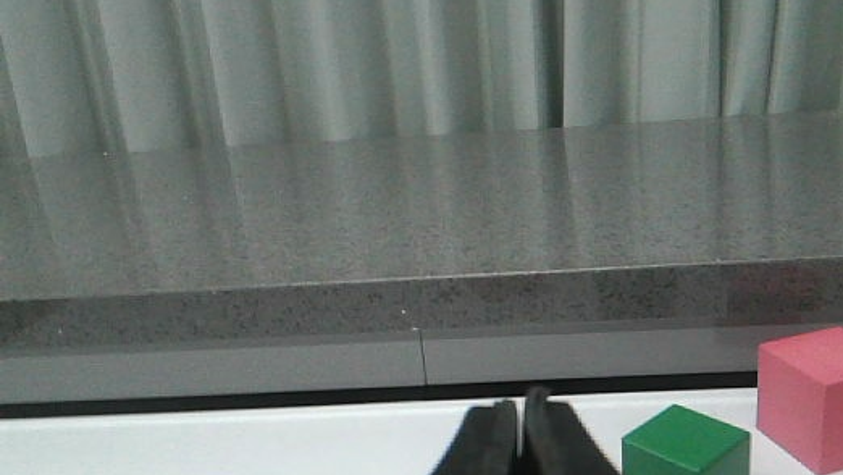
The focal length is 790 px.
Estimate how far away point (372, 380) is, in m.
0.578
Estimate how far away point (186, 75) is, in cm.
116.6
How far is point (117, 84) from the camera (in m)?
1.128
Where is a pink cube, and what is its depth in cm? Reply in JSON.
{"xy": [834, 391], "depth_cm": 43.9}
